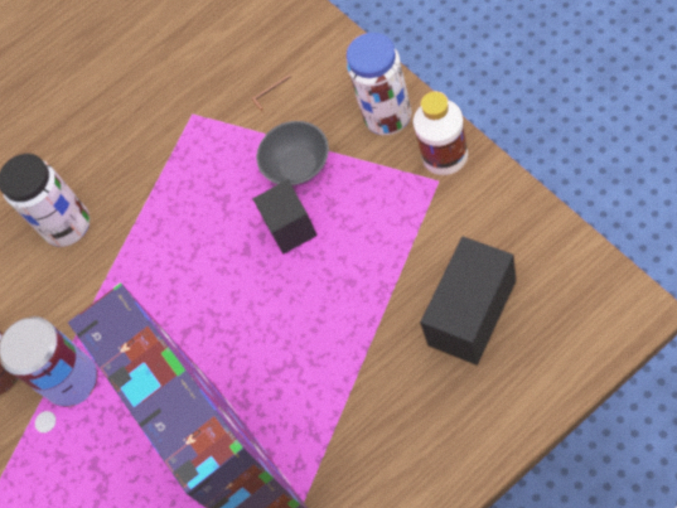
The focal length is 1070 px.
Would you say the point at (126, 390) or the bowl located at (293, 153) is farther from the camera? Answer: the bowl located at (293, 153)
From the camera, how far is the jar located at (43, 199), in cm? A rough figure will do. Answer: 123 centimetres
Distance of the can located at (48, 362) from the lens, in cm? A rough figure will do. Answer: 113 centimetres
How far from the camera would you say the box located at (469, 300) is, in cm? A rough figure will do. Answer: 112 centimetres
What's the 3D distance the jar located at (43, 199) to the point at (489, 311), in cm? A rough figure will do. Answer: 53 centimetres
What's the z-distance of the point at (489, 311) from the camera, in cm? A rough figure will do. Answer: 112 centimetres
please estimate depth for the point at (465, 238)
(Unit: cm) A rough figure will do. Answer: 115 centimetres
distance camera the point at (357, 158)
(Unit: cm) A rough figure will do. Answer: 130 centimetres
